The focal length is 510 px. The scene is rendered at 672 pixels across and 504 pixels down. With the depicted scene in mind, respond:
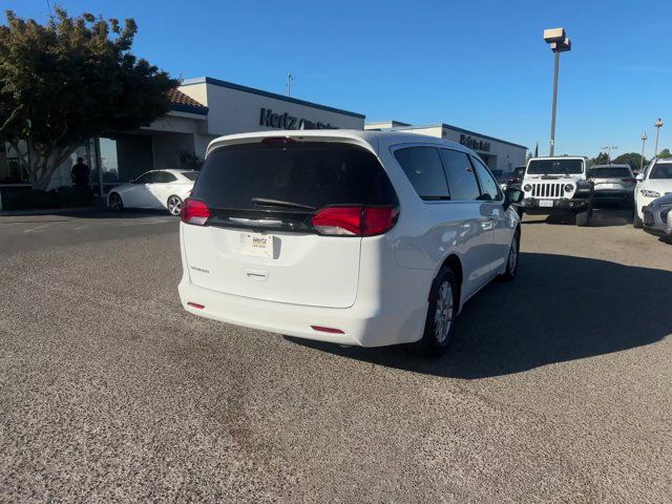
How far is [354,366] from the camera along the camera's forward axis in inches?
158

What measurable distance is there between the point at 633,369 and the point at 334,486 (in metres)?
2.77

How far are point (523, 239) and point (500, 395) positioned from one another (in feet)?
26.7

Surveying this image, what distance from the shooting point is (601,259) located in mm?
8664

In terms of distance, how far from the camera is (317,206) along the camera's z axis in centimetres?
341

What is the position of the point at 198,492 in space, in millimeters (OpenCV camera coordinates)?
(-673, 1183, 2508)

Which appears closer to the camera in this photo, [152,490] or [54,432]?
[152,490]

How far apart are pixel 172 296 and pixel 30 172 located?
14195mm

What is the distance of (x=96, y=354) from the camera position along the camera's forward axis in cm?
421

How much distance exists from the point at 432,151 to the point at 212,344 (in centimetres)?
255

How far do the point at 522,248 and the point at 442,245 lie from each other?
6.52 meters

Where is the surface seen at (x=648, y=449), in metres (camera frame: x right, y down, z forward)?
(1.77, 1.12, 2.89)

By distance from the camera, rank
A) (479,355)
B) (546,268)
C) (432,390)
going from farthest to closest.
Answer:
(546,268), (479,355), (432,390)

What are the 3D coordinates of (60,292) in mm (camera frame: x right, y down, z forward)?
(-3310, 485, 6133)

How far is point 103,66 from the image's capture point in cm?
1502

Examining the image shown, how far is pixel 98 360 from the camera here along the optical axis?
4.08 meters

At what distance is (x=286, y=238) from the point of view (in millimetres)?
3514

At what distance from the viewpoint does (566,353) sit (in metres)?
4.33

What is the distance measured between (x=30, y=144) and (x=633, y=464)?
18338 mm

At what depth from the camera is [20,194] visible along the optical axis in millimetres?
16219

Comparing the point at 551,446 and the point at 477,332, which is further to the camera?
the point at 477,332

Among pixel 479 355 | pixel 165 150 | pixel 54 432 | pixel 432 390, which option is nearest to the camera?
pixel 54 432
